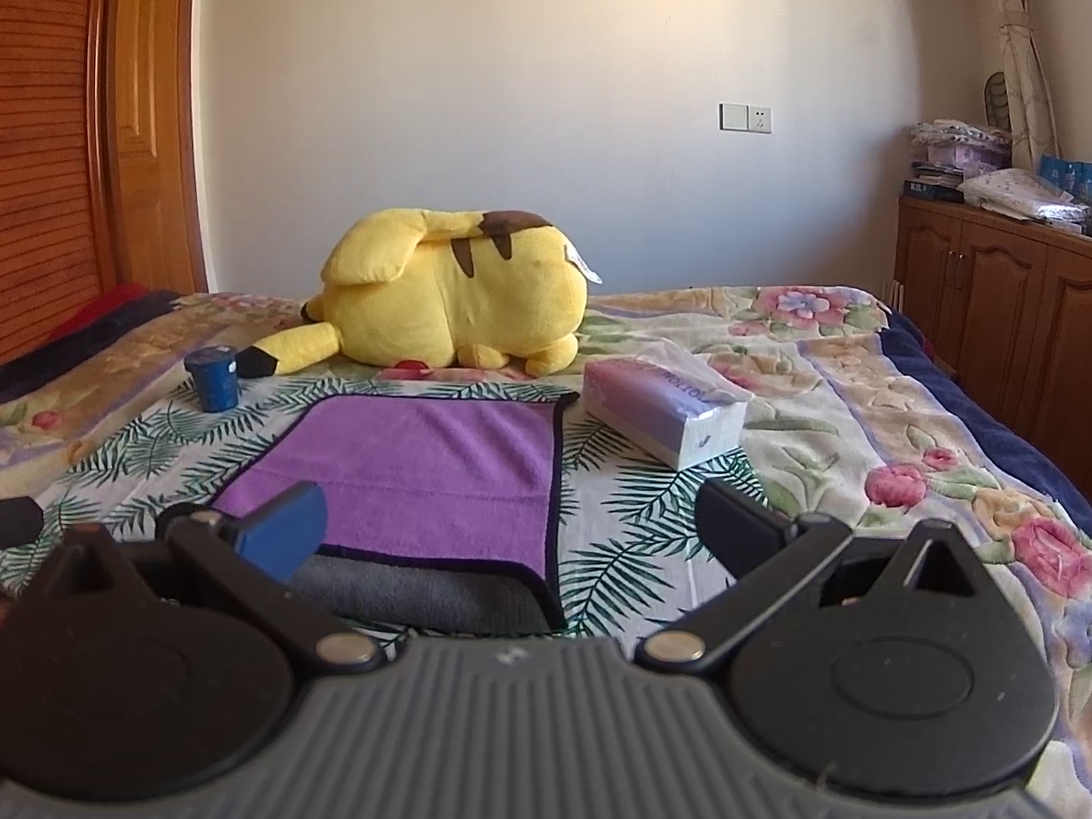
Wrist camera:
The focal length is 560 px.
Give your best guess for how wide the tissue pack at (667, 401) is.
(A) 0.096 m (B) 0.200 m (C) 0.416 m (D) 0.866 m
A
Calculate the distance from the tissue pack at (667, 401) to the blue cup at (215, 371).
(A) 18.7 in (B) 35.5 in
A
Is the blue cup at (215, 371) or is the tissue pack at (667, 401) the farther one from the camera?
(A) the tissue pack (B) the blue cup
B
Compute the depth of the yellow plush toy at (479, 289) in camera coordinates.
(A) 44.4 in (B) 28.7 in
B
